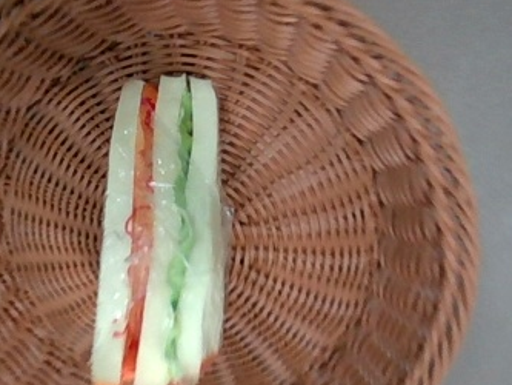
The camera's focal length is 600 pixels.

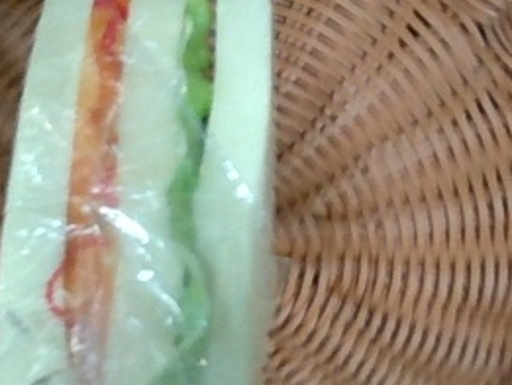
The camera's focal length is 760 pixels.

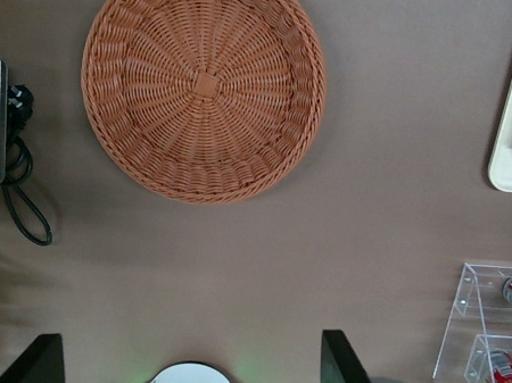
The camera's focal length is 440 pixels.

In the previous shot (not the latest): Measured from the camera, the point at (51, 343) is 0.11 m away.
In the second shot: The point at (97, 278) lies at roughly 0.12 m from the camera.
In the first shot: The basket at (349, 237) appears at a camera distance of 0.32 m.
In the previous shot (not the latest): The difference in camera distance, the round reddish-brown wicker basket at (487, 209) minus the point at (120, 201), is 0.12 m.
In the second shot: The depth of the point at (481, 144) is 0.24 m.
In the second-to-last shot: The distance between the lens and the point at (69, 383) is 0.11 m.
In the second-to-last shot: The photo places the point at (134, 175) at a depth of 0.12 m.
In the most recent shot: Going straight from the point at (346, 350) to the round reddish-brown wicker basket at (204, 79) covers 0.48 m.
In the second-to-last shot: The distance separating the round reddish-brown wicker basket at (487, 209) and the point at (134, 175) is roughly 0.15 m.
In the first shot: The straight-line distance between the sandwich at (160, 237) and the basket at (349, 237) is 0.12 m.
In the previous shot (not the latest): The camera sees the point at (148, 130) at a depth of 0.12 m.
